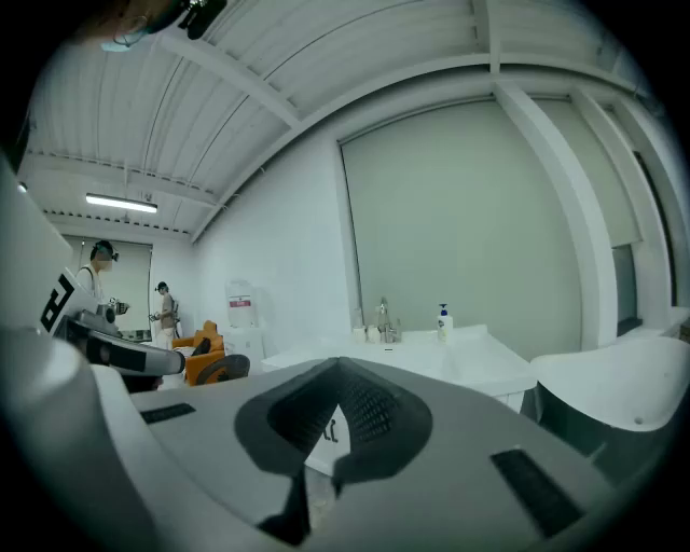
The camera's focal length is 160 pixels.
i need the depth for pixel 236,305 Somewhere near 132.2cm.
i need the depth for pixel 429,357 Somewhere near 63.5cm.
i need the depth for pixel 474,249 Somewhere near 82.2cm.
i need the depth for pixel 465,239 Somewhere near 85.3cm.
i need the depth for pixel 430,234 Somewhere near 96.0cm.
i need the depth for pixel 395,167 Somewhere near 110.0cm.
